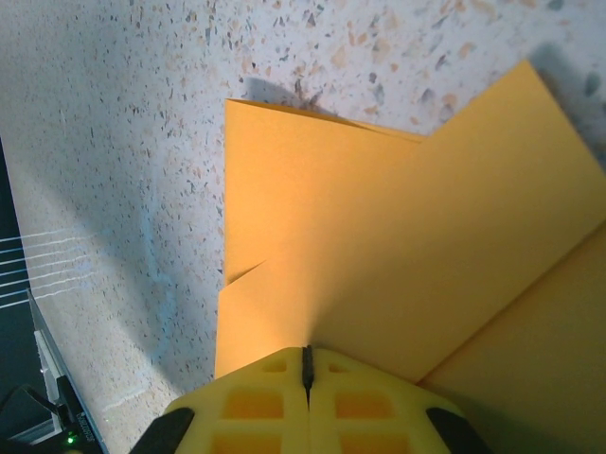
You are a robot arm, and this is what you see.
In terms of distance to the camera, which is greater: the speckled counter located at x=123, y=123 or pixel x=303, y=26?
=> speckled counter located at x=123, y=123
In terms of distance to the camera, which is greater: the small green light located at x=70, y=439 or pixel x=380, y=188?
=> small green light located at x=70, y=439
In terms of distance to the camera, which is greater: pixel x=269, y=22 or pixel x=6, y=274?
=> pixel x=6, y=274
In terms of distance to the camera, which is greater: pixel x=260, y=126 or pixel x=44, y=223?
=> pixel x=44, y=223
